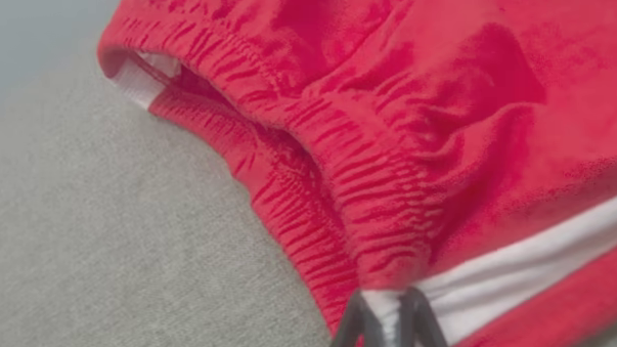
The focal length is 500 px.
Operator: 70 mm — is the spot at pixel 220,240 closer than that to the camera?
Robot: No.
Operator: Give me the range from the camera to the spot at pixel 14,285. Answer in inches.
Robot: Roughly 8.0 in.
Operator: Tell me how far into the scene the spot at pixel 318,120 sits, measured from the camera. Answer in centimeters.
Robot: Roughly 12.7 cm.
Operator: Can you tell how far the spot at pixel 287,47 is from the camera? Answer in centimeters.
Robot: Roughly 16.0 cm.
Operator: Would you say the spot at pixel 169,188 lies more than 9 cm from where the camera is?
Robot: Yes.
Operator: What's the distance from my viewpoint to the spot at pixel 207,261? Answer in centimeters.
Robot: Roughly 16.3 cm.
